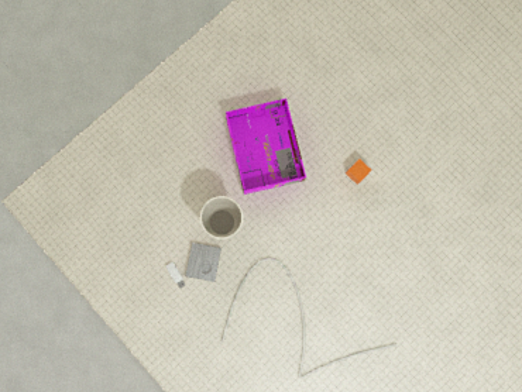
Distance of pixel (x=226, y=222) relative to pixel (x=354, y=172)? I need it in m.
0.25
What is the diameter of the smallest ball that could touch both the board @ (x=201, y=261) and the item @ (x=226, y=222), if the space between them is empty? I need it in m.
0.02
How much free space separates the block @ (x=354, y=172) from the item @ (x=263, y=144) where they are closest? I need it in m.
0.08
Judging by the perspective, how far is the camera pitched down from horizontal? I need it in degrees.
82
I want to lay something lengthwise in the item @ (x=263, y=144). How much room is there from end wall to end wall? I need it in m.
0.15
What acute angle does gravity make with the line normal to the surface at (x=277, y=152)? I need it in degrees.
0
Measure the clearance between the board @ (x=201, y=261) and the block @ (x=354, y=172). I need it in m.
0.27
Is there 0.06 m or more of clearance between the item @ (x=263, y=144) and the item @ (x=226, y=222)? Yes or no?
no
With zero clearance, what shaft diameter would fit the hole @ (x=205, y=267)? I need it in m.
0.02
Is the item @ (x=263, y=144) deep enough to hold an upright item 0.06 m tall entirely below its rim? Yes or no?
no
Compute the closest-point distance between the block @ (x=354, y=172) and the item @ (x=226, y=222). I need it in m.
0.22
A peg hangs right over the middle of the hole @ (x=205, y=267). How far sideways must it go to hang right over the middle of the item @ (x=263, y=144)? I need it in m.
0.25
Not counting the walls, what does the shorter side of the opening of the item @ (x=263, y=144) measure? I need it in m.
0.11
